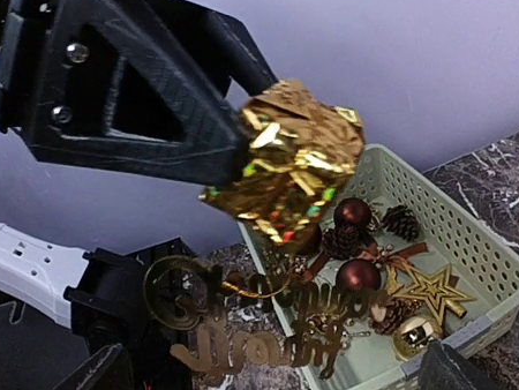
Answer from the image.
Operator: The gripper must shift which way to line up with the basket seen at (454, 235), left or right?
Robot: right
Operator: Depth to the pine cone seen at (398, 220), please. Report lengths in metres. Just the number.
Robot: 0.454
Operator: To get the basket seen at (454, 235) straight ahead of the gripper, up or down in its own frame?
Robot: down
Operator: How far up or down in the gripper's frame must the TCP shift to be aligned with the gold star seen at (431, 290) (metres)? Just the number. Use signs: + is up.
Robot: -0.188
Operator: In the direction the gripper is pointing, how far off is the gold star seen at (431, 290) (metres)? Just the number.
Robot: 0.226
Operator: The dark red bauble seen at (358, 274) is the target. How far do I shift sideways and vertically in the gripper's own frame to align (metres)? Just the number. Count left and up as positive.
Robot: [-0.084, -0.175]
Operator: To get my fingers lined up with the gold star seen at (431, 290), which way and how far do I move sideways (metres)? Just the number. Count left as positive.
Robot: -0.163
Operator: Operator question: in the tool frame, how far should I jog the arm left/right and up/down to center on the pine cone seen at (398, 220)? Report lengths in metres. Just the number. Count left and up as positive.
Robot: [-0.146, -0.163]
